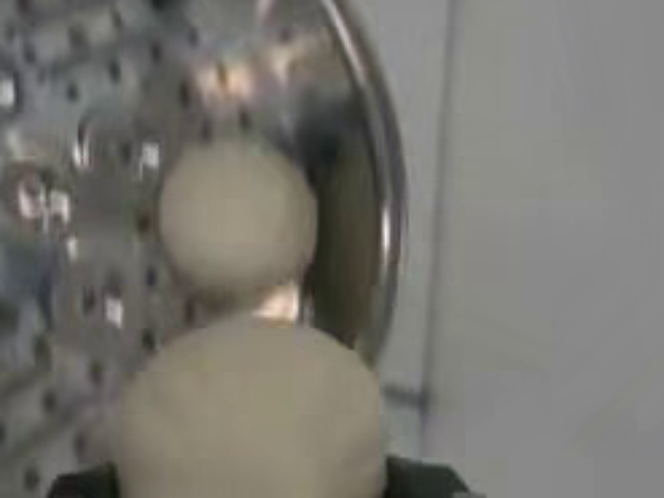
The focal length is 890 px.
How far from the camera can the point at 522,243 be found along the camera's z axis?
631 millimetres

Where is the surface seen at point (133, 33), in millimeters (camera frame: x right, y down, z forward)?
(-97, -104, 423)

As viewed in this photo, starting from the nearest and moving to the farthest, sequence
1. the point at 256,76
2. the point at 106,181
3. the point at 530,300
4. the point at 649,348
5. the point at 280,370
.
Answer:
the point at 280,370 < the point at 106,181 < the point at 256,76 < the point at 649,348 < the point at 530,300

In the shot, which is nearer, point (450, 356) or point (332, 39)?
point (332, 39)

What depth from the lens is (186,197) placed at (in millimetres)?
391

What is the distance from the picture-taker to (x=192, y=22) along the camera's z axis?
44.0cm

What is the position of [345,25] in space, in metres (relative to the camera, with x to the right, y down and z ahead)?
(0.005, -0.101, 0.409)

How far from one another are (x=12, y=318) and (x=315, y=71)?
18.1 centimetres

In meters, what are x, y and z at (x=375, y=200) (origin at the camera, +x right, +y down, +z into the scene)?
(0.018, -0.021, 0.404)

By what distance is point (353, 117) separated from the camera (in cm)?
41.6

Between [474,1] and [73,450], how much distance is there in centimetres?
52.5

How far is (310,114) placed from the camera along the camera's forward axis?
1.419 feet

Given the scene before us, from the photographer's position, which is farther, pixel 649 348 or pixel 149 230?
pixel 649 348

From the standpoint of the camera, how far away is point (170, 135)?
1.382ft

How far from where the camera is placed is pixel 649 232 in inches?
21.76

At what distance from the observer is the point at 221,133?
43.4 cm

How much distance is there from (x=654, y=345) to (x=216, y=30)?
0.301 meters

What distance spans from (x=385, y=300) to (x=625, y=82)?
0.293 meters

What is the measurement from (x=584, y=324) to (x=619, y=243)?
0.053 metres

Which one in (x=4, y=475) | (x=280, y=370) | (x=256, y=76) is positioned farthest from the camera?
(x=256, y=76)

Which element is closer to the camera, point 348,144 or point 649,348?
point 348,144

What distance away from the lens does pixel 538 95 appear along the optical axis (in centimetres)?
66.1

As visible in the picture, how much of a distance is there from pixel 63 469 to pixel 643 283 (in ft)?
1.160
